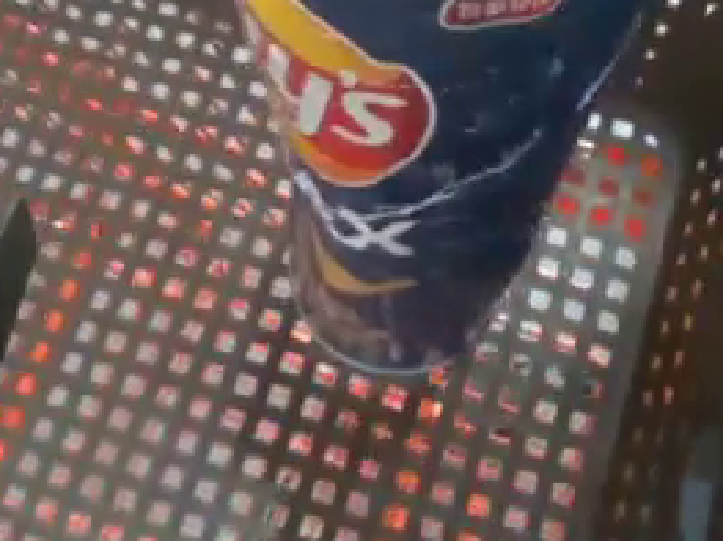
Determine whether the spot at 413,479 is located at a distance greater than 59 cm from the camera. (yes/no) No
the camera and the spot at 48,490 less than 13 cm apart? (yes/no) No
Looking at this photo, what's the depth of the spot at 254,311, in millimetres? 299 mm
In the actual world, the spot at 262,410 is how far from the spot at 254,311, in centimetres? 3.3 cm
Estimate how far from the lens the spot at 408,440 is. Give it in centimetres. 29.1 cm
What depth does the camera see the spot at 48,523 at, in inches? 11.0 in
